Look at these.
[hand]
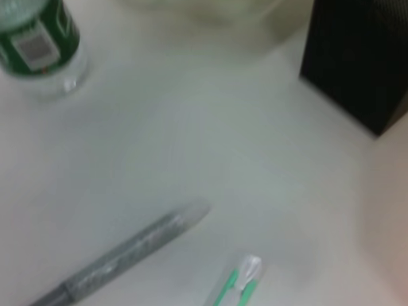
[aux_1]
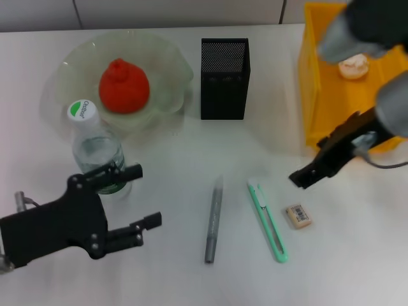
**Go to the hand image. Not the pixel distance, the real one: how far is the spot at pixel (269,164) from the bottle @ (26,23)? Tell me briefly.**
About 6.6 inches, straight-line.

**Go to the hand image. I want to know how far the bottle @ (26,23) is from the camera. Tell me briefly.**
Looks like 11.0 inches.

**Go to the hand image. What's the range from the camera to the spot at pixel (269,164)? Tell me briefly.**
Its depth is about 12.3 inches.

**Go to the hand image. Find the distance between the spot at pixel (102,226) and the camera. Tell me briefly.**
Its depth is about 11.9 inches.

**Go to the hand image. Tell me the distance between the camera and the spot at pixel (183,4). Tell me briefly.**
I'd estimate 14.6 inches.

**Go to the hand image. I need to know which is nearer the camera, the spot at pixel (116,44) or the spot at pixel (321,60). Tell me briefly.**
It's the spot at pixel (321,60).

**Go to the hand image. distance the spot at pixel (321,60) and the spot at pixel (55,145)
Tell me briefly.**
Just about 7.3 inches.

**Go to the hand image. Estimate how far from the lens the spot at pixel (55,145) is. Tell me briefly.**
The spot at pixel (55,145) sits about 12.9 inches away.

